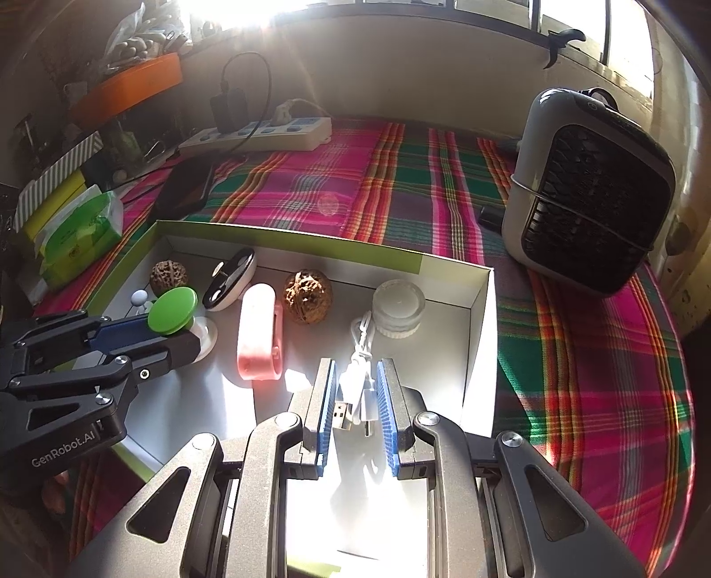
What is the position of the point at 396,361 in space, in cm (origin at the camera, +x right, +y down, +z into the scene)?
(2.2, 3.2, 13.5)

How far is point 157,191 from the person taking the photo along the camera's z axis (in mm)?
285

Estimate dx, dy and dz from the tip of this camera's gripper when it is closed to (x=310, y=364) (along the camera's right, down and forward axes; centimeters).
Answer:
(-2.3, -0.2, 0.8)

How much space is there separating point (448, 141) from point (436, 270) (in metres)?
0.29

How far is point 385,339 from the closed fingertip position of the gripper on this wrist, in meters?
0.03

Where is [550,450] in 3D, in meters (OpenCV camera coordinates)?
(0.103, 0.080, 0.098)

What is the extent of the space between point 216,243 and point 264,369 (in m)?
0.10

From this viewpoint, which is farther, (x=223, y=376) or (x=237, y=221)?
(x=237, y=221)

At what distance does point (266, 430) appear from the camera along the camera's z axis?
0.238 ft

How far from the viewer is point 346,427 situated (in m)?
0.10

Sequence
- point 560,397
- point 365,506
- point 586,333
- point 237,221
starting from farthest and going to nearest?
point 237,221 > point 586,333 > point 560,397 > point 365,506

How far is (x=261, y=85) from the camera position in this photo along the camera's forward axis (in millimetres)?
368

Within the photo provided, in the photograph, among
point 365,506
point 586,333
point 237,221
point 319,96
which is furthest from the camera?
point 319,96

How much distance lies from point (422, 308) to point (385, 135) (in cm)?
30.6

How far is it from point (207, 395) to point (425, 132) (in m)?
0.41

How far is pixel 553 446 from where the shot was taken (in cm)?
9.9

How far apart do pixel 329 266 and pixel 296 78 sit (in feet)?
1.39

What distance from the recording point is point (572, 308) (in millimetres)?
151

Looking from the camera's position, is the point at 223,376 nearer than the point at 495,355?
No

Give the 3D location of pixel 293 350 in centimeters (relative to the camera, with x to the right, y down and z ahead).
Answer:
(-3.2, 2.8, 14.2)

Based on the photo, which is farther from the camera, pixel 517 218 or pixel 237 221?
pixel 237 221

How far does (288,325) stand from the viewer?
15.0cm

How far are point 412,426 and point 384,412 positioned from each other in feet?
0.05

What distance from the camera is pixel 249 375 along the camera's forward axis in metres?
0.12

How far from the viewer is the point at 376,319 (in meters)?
0.14

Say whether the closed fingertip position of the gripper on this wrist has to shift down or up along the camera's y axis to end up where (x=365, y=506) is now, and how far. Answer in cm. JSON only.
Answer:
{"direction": "down", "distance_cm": 5.4}

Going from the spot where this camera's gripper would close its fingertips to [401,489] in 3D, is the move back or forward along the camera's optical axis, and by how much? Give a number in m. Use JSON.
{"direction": "back", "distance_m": 0.032}
